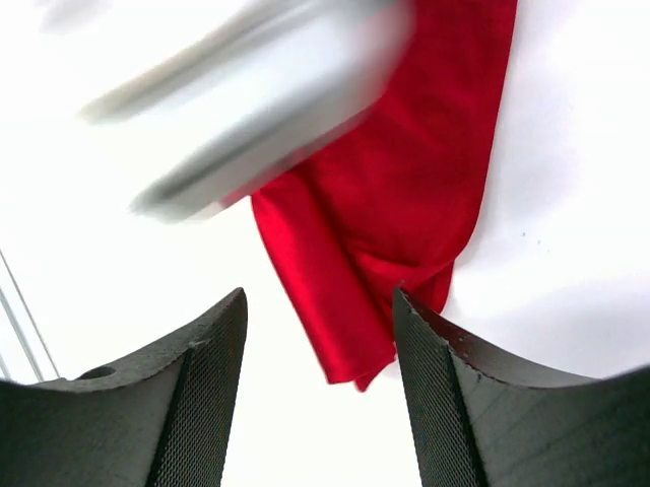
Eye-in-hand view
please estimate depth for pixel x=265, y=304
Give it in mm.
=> 236 mm
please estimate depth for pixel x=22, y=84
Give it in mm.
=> 256 mm
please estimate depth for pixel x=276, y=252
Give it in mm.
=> 213 mm
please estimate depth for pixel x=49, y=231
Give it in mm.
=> 268 mm
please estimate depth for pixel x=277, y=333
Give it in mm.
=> 237 mm
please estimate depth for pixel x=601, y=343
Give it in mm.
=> 194 mm
